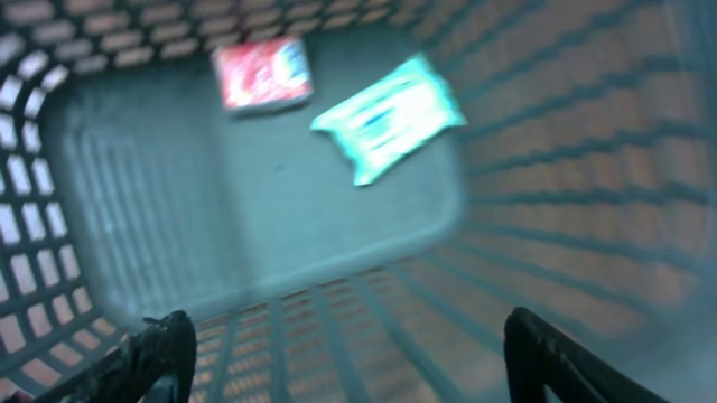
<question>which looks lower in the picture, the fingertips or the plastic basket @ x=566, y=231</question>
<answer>the fingertips</answer>
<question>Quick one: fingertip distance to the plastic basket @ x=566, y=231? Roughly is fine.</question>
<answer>22 cm</answer>
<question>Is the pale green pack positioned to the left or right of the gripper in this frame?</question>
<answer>right</answer>
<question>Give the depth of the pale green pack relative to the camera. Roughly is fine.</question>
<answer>34 cm</answer>
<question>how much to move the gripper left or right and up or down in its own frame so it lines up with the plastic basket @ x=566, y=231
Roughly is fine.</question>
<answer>15 cm right, 6 cm down</answer>
